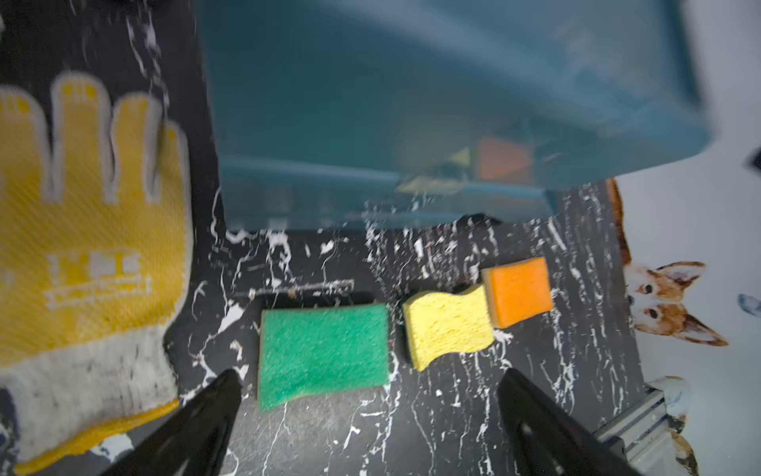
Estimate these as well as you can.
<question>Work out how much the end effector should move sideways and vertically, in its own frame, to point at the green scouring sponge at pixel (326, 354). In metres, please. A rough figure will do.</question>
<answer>left 0.04 metres, down 0.10 metres</answer>
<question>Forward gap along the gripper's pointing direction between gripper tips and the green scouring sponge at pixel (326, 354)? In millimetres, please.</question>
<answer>98 millimetres</answer>
